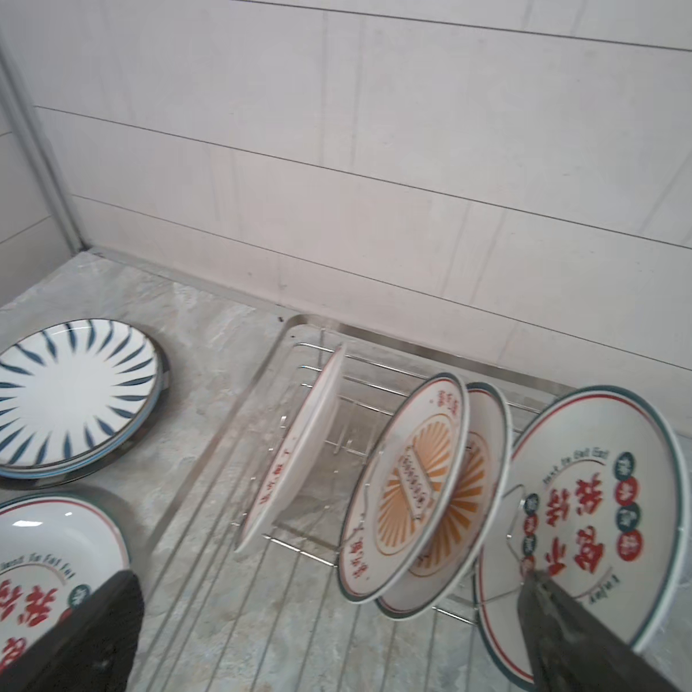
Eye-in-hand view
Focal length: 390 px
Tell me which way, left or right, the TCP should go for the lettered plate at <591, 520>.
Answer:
right
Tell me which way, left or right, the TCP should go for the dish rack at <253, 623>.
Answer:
left
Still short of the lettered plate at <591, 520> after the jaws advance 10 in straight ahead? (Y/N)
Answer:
N
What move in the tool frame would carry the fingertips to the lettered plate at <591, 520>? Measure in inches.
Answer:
right 7.4 in / down 4.5 in / forward 5.1 in
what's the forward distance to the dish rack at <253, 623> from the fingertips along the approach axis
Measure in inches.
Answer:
5.8 in
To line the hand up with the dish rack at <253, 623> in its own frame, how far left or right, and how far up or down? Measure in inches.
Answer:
left 2.1 in / down 9.5 in
